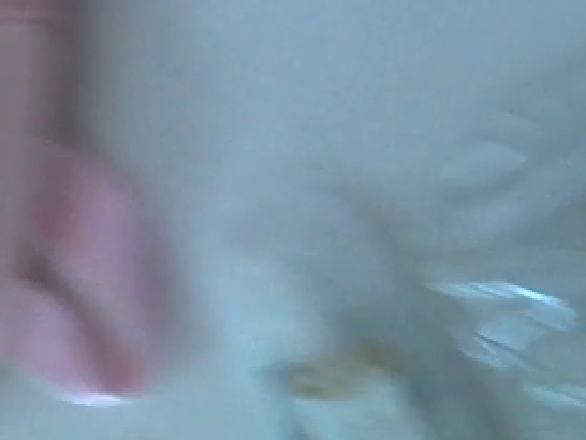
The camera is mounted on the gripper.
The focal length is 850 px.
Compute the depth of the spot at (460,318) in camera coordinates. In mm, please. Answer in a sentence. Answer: From the lens, the spot at (460,318) is about 187 mm away.
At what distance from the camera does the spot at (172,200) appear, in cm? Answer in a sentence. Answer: The distance between the lens and the spot at (172,200) is 20.9 cm.
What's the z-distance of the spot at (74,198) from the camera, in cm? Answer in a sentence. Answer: The camera sees the spot at (74,198) at a depth of 21.6 cm.
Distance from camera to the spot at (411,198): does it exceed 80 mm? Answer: yes
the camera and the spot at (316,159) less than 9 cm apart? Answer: no
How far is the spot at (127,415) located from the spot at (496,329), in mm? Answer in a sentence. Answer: The vector from the spot at (127,415) to the spot at (496,329) has a length of 100 mm.
